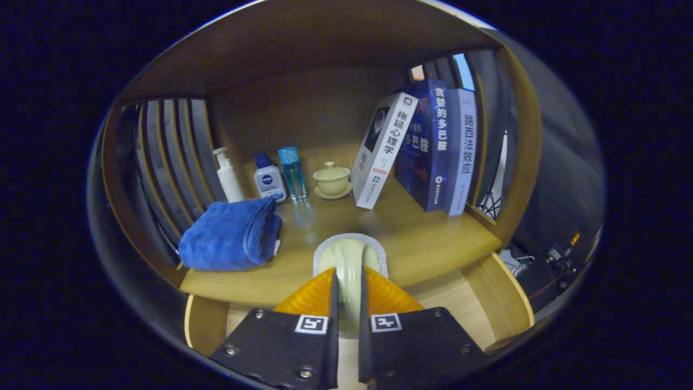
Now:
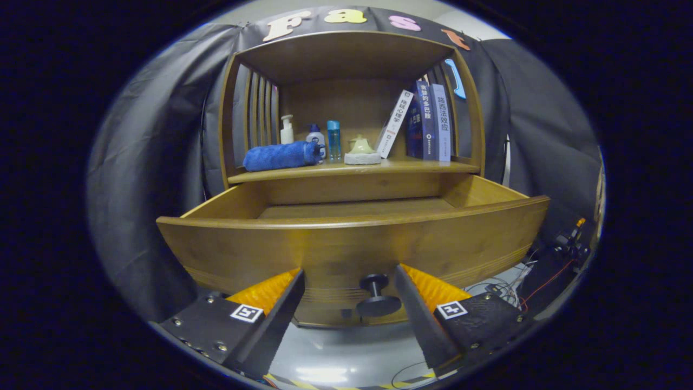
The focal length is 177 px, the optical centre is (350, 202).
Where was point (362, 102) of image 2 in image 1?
[329, 104]
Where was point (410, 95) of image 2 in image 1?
[413, 102]
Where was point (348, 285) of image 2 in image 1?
out of view
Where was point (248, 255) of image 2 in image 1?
out of view
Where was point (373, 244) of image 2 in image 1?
out of view
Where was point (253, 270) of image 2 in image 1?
out of view
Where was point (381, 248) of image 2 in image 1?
out of view
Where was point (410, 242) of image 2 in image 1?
out of view
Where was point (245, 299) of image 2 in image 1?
on the gripper
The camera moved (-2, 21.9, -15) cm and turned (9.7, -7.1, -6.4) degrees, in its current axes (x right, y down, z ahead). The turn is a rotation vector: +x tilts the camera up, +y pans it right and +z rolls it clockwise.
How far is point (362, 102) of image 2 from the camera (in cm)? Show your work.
In image 1: (329, 104)
Lens distortion: too large to triangulate
Depth by eye ≈ 56.1 cm
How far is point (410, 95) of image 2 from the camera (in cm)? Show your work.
In image 1: (413, 102)
Lens distortion: too large to triangulate
Depth by eye ≈ 40.2 cm
